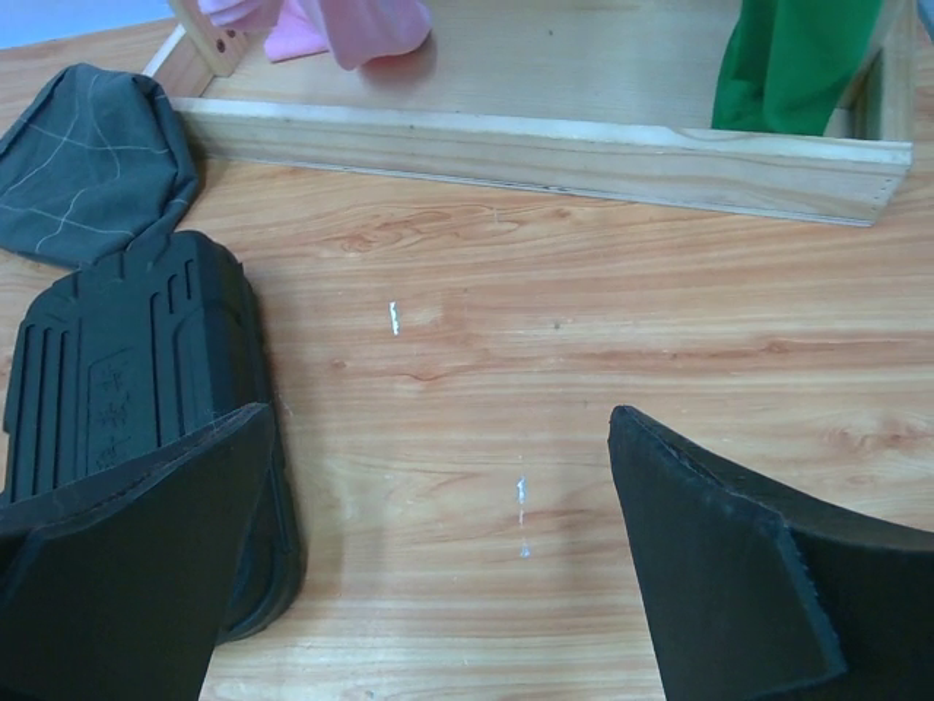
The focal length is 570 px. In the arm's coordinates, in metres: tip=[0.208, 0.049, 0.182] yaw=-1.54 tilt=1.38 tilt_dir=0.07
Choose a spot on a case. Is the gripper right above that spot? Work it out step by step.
Case: at (132, 365)
Spot straight below the gripper: (514, 541)
Gap right in the image ≈ -0.207 m
Gap up in the image ≈ 0.089 m
Image right, in the arm's axes = (cos(yaw), sin(yaw)) = (cos(-1.54), sin(-1.54)) = (0.031, -1.000)
Image up, in the arm's axes = (-sin(yaw), cos(yaw)) = (1.000, 0.031)
Move = gap right · image right + gap up · image up = -0.207 · (0.031, -1.000) + 0.089 · (1.000, 0.031) = (0.083, 0.210) m
New position = tip + move = (0.208, 0.049) + (0.083, 0.210) = (0.291, 0.259) m
Length of the move = √(0.083² + 0.210²) = 0.226 m
Lined up (within 0.02 m)? 0.226 ≥ 0.02, so no
